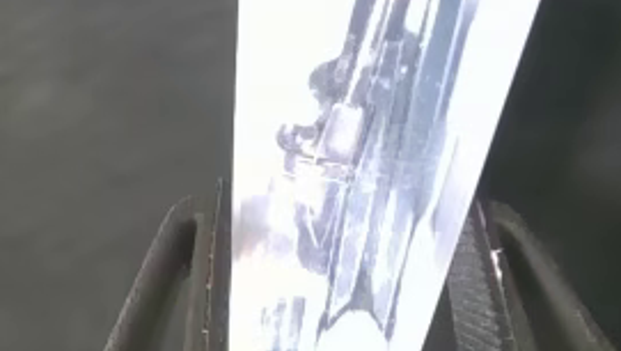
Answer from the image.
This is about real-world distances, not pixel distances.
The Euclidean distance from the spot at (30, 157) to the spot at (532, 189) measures 11.7 centimetres.
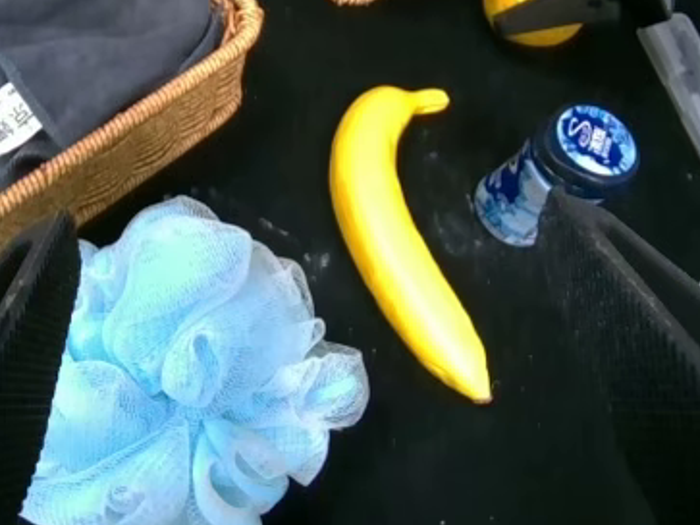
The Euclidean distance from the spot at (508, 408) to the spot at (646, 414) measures 25.7 centimetres.
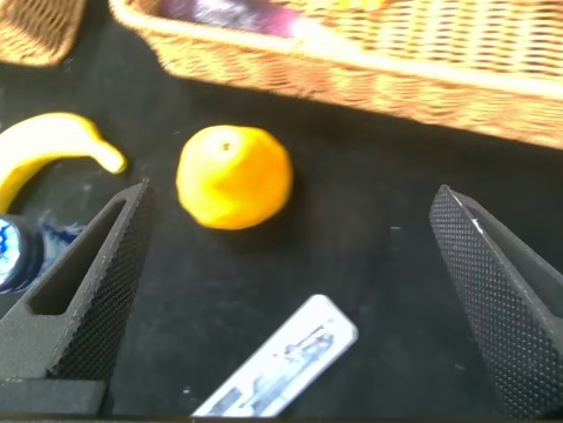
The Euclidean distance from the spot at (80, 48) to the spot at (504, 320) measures 37.0 centimetres.
